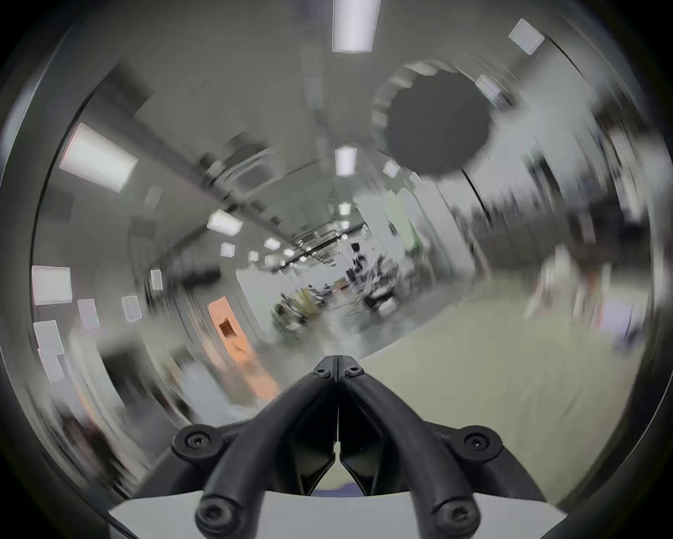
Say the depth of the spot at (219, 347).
Approx. 6.84 m
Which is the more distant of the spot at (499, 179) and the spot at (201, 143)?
The spot at (499, 179)
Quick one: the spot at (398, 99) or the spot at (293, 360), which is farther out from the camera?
The spot at (293, 360)
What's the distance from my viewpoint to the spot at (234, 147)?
Approx. 4.29 m
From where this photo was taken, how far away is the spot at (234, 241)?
Approx. 8.05 m
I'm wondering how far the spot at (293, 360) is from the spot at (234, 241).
Approx. 6.26 m
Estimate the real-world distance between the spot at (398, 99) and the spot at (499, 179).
Approx. 10.86 m
